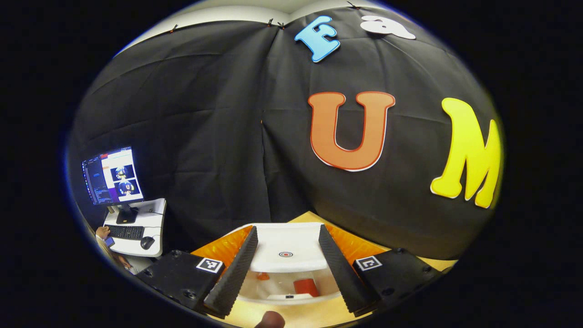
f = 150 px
Operator: Can you tell me which is farther away, the point at (395, 205) or the point at (229, 118)?
Robot: point at (229, 118)
Operator: Measure the straight-line distance from the point at (229, 118) to the point at (363, 181). [inches] Digits only.
Robot: 24.9
Operator: Give me the range from the camera to the point at (363, 181). [inches] Digits only.
Robot: 17.0
Operator: depth check: the point at (274, 186) vs the point at (284, 139), which is farther
Robot: point at (274, 186)
Operator: How far off is the point at (411, 136) from whoever took this picture in inches? Digits only.
Robot: 11.2
Operator: Work out how far the point at (244, 91) is from the camera's viewpoint. [inches] Digits only.
Robot: 22.6
Operator: How far off is the point at (284, 139) from the point at (411, 136) in inches? Digits only.
Robot: 19.0
